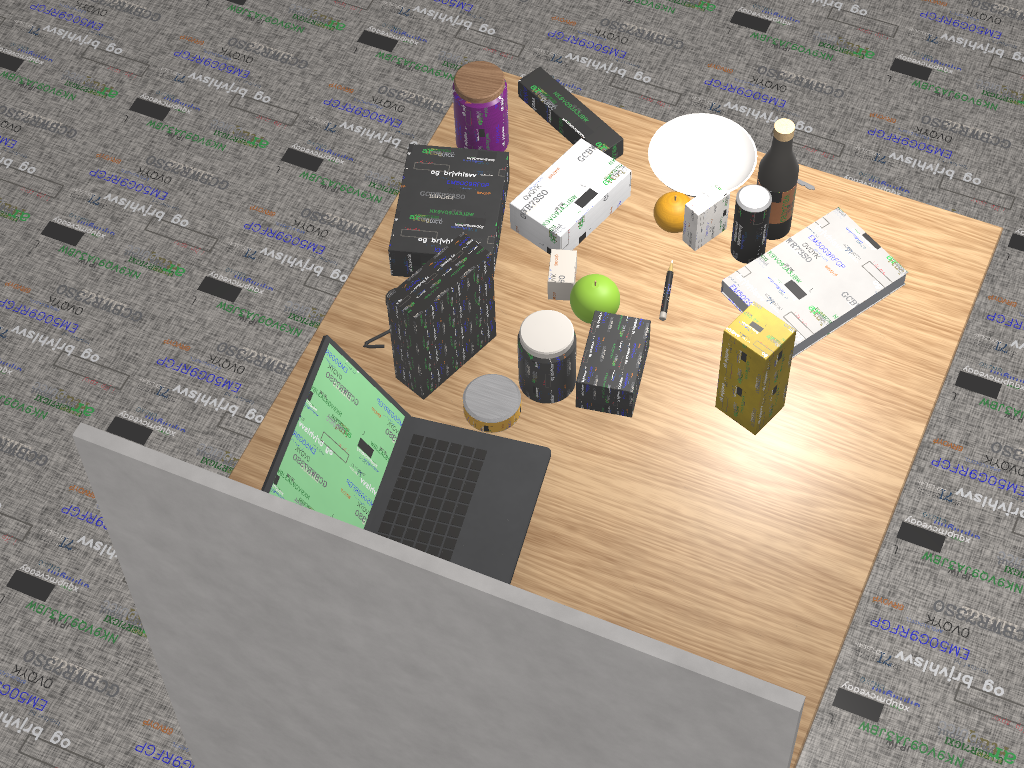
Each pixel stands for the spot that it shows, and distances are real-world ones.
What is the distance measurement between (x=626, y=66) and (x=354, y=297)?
148.8 centimetres

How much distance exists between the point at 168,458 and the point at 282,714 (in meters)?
0.62

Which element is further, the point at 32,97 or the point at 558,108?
the point at 32,97

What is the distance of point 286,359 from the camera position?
401.6 cm

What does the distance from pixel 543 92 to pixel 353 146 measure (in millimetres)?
1084

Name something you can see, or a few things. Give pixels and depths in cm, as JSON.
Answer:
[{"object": "can", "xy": [492, 403], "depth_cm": 297.6}]

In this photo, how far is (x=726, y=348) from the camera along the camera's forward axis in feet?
9.42

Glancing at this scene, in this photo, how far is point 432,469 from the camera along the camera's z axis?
2.94 meters

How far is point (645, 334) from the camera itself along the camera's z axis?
300.0 centimetres

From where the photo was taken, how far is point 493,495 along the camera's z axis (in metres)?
2.92

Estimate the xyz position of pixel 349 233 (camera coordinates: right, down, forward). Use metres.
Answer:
(-0.331, -0.306, 4.187)

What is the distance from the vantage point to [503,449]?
2959 millimetres

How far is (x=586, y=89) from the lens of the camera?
14.405ft

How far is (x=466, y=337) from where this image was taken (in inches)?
118.52

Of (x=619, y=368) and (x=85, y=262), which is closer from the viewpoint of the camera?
(x=619, y=368)

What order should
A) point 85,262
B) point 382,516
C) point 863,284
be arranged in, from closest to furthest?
point 382,516, point 863,284, point 85,262

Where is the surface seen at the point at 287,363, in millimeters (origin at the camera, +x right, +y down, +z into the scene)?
(-438, -40, 4011)

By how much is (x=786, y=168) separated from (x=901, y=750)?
109.8 cm
